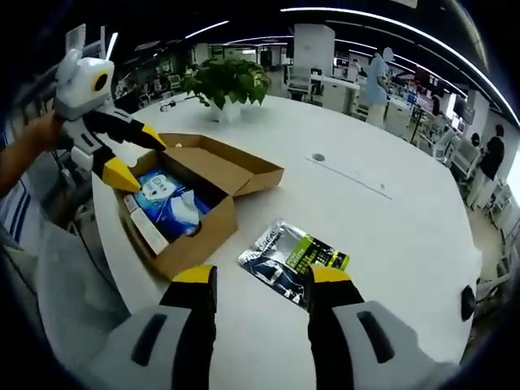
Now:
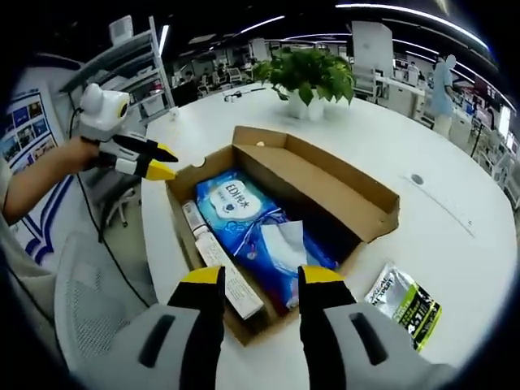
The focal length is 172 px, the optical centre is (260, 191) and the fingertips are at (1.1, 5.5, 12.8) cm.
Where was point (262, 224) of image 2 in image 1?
[172, 198]
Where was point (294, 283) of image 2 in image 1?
[189, 229]
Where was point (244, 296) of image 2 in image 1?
[158, 242]
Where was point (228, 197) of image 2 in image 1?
[154, 186]
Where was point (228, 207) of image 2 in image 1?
[153, 193]
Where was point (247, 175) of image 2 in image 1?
[168, 170]
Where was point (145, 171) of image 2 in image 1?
[101, 171]
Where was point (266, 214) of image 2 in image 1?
[175, 192]
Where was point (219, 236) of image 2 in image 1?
[147, 212]
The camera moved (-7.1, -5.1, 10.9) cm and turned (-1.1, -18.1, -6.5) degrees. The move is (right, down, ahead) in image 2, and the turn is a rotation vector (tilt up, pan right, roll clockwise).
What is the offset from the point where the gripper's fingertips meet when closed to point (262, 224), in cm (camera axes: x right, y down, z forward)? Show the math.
In image 1: (172, 198)
Lens distortion: small
Without the rotation = (172, 198) rotated by (1.1, 18.1, 6.5) degrees = (233, 188)
Parallax in y = 188 − 224 = -36 px
Pixels from centre = 188 − 191 = -3 px
Depth = (focal length × move down − pixels from centre × move ahead) / parallax = (172 × (-5.1) − (-3) × 10.9) / (-36) = (-877.2 − (-32.7)) / (-36) = -844.5 / (-36) = 23.5 cm
Right of the camera = (x − centre x) × depth / focal length = (262 − 260) × 23.5 / 172 = 0.3 cm
Down from the camera = (y − centre y) × depth / focal length = (224 − 191) × 23.5 / 172 = 4.5 cm
From the fingertips = (right, down, depth) − fingertips = (0.3, 4.5, 23.5) − (1.1, 5.5, 12.8) = (-0.8, -1.0, 10.7) cm
Between the fingers? no
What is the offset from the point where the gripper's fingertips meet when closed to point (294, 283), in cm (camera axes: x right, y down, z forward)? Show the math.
In image 1: (189, 229)
Lens distortion: too large to triangulate
Depth by eye ≈ 16.0 cm
Right of the camera ≈ 3.6 cm
Down from the camera ≈ 9.8 cm
From the fingertips = (right, down, depth) − fingertips = (3.6, 9.8, 16.0) − (1.1, 5.5, 12.8) = (2.5, 4.3, 3.2) cm
Between the fingers? no
